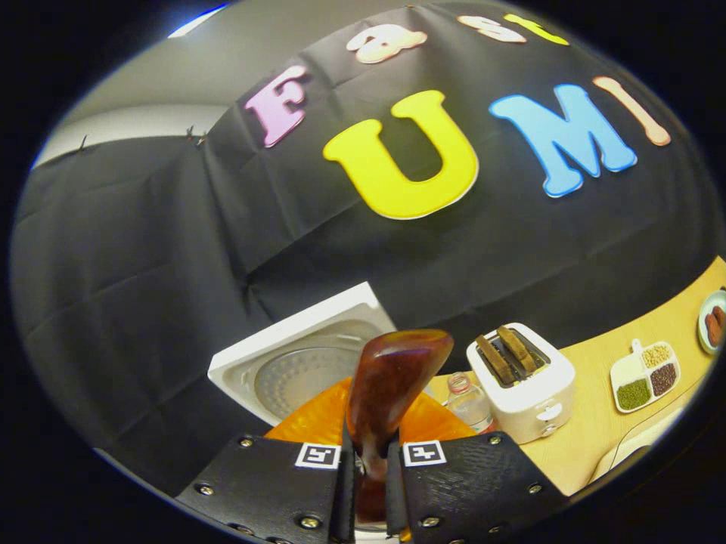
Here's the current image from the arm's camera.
closer to camera: the lid at pixel (299, 363) or the spoon at pixel (397, 378)?
Should be the spoon.
distance from camera to the white toaster at pixel (524, 386), in centimetres?
22.9 centimeters.
Is the surface at (507, 187) nearer to the camera than the surface at (371, 374), or the other way round?
The surface at (371, 374) is the nearer one.
Next, the distance between the lid at pixel (299, 363) and the spoon at pixel (397, 378). Give it in centimetres.
Best guess: 17.7 centimeters.
What's the distance to the surface at (515, 174) from the camera position, in centimetres?
The camera is 40.4 centimeters from the surface at (515, 174).
In this photo, does the surface at (172, 321) lie less than 130 centimeters from the point the shot was taken from? Reply YES or NO.
YES.
